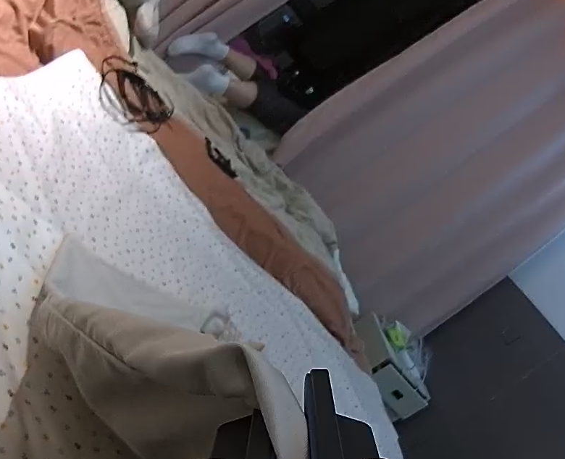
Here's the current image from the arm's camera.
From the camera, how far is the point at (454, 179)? 1.98 meters
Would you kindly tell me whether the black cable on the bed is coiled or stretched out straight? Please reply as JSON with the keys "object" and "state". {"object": "black cable", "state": "coiled"}
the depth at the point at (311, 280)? 1.22 meters
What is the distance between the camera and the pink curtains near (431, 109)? 1.85 meters
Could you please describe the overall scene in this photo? The photo shows a tilted view of a bed with a white, dotted sheet, with a beige cloth item in the foreground and a coiled black cable further back. Beyond the brown and pale green bedding, someone's legs in white socks can be seen near pinkish curtains. A small light-coloured box or cabinet with items on top stands by the bed, next to a dark floor.
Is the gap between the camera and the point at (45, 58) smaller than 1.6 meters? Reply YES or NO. YES
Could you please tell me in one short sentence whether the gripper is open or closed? The gripper looks closed or nearly closed.
